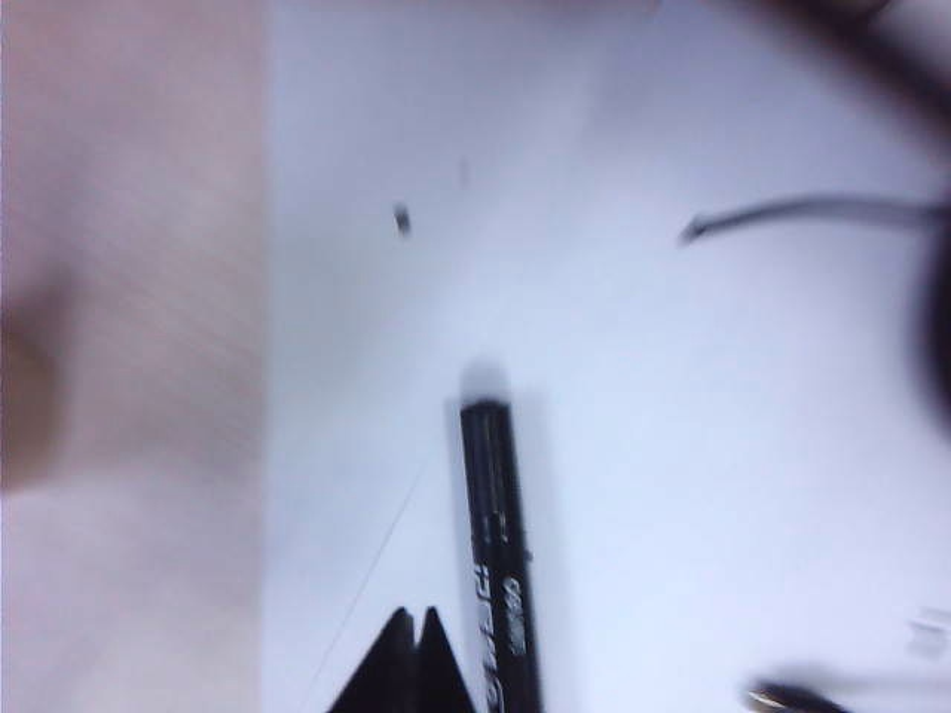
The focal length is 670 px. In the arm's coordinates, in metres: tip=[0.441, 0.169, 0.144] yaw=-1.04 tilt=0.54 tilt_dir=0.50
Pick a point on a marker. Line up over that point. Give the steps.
Marker: at (500, 556)
Spot straight below the gripper: (452, 471)
Error right in the image ≈ 0.014 m
Error up in the image ≈ -0.021 m
Image right, in the arm's axes = (cos(yaw), sin(yaw)) = (cos(-1.04), sin(-1.04)) = (0.506, -0.862)
Image up, in the arm's axes = (-sin(yaw), cos(yaw)) = (0.862, 0.506)
Move = error right · image right + error up · image up = 0.014 · (0.506, -0.862) + (-0.021) · (0.862, 0.506) = (-0.011, -0.023) m
Goal = tip + move = (0.441, 0.169) + (-0.011, -0.023) = (0.430, 0.146) m
Distance to move = √((-0.011)² + (-0.023)²) = 0.025 m
Lined up before the move (within 0.02 m)? 0.025 ≥ 0.02, so no
